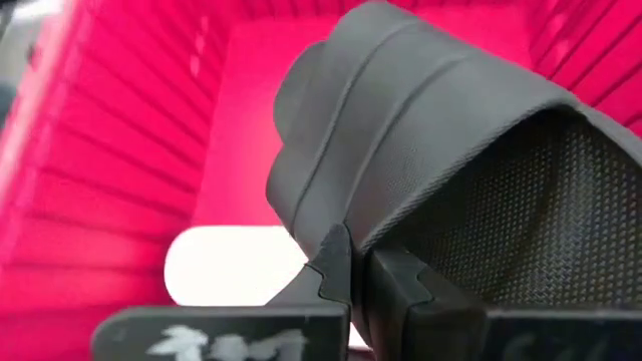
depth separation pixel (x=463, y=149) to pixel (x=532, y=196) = 24 mm.
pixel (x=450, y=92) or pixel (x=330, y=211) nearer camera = Pixel (x=450, y=92).
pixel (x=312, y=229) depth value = 120 mm.
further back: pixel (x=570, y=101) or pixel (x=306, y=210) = Pixel (x=306, y=210).
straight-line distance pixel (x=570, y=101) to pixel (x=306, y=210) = 88 mm.
